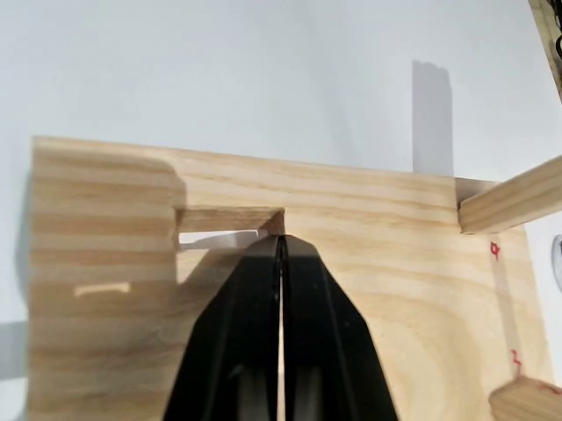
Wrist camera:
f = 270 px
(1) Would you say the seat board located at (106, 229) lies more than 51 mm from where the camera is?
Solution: Yep
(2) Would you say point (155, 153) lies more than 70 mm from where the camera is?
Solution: Yep
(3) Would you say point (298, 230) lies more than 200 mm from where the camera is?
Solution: Nope
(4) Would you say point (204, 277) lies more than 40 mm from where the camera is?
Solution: Yep
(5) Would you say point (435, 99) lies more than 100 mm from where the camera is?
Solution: Yep
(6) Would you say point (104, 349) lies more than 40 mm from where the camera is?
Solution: Yep
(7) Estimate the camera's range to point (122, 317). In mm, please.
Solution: 82 mm
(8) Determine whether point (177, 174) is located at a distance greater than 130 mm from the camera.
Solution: Nope
